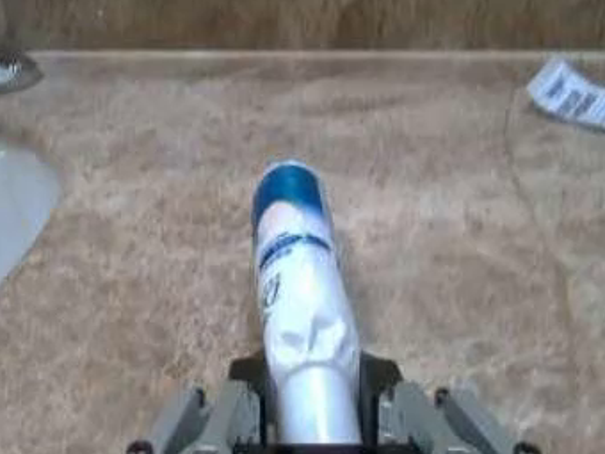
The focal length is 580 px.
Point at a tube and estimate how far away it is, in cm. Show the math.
Position in the image: (298, 276)
Endpoints: (260, 309), (349, 299)
Span in pixels = √((349 - 260)² + (309 - 299)²) = 90 px
Real span ≈ 3.3 cm
Depth = focal length × real span / span in pixels = 580 × 3.3 / 90 = 21.3 cm
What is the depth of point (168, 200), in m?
0.362
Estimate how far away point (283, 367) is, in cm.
19.3
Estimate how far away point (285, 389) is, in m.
0.189
